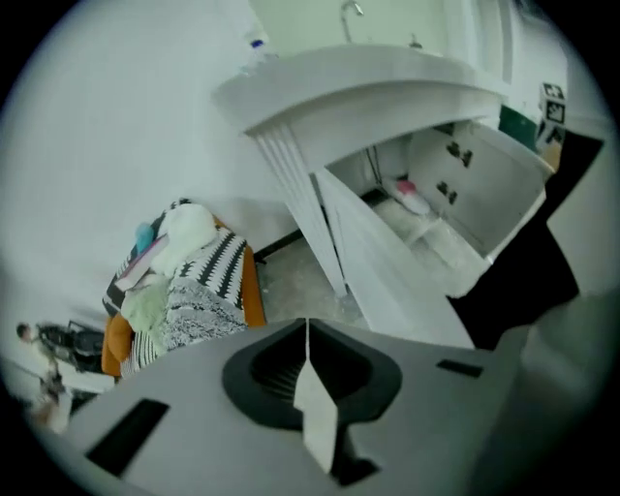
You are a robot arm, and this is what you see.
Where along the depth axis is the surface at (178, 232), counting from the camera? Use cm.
36.0 centimetres
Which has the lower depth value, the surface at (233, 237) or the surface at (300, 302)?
the surface at (233, 237)
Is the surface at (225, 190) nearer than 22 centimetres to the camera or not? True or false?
false
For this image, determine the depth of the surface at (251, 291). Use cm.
59.8 centimetres
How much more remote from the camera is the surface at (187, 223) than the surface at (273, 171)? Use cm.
18.2 centimetres
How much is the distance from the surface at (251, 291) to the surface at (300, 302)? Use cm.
28.1 centimetres
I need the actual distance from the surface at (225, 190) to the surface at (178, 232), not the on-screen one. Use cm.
26.9 centimetres
